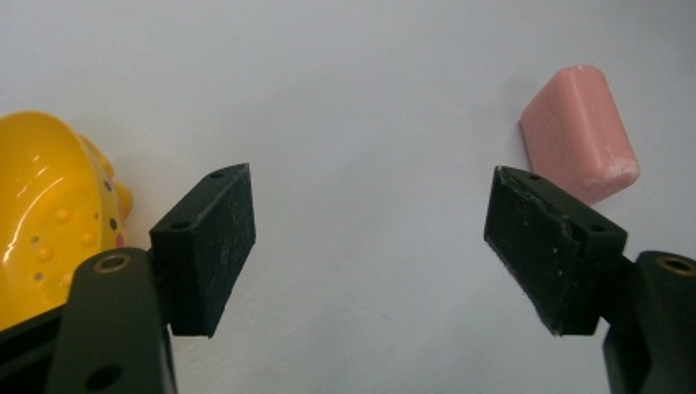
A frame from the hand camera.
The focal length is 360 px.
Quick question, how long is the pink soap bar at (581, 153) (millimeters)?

Maybe 76 millimeters.

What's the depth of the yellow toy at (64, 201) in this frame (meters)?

Estimated at 0.194 meters.

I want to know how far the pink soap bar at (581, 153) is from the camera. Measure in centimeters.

Roughly 19.1 centimeters.

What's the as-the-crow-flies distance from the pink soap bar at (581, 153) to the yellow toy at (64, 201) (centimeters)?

The distance is about 28.3 centimeters.

